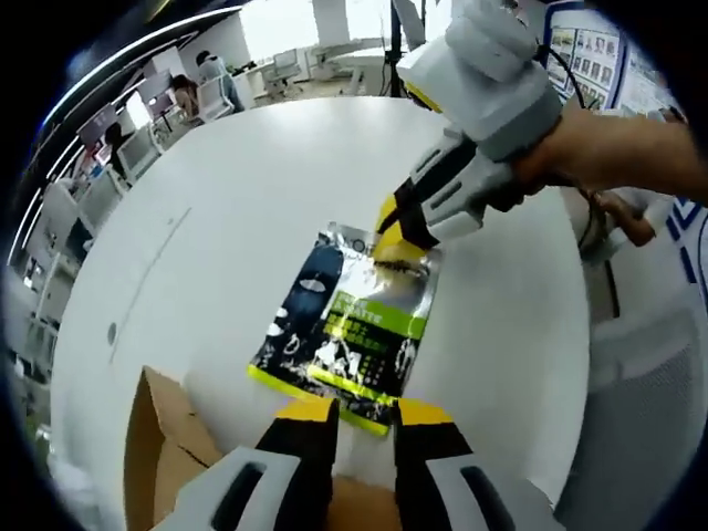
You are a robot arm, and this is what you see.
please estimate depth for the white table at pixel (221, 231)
Roughly 249 millimeters from the viewpoint.
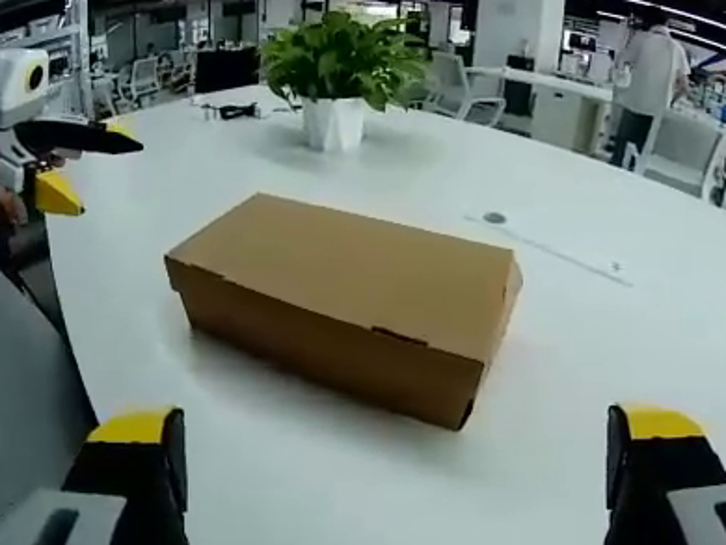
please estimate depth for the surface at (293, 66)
Roughly 768 millimeters from the viewpoint.
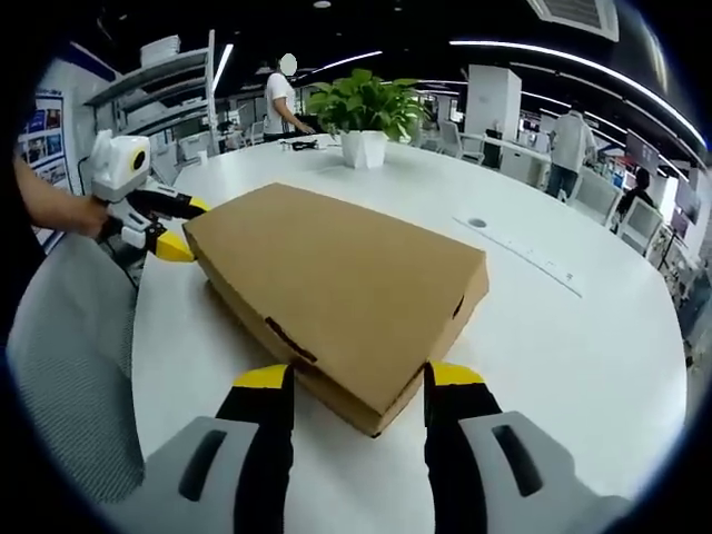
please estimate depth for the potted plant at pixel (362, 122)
Roughly 601 millimeters from the viewpoint.
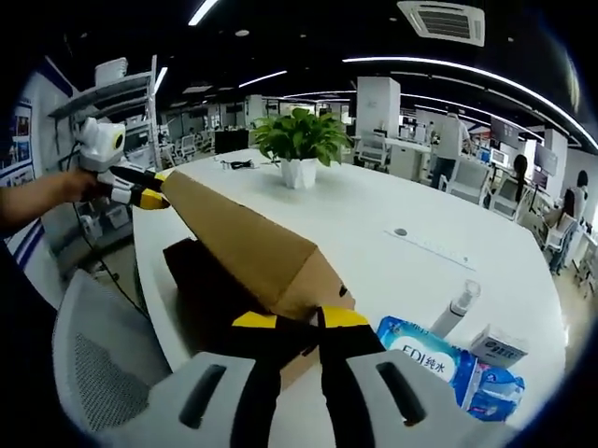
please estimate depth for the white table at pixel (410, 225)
Roughly 538 millimeters from the viewpoint.
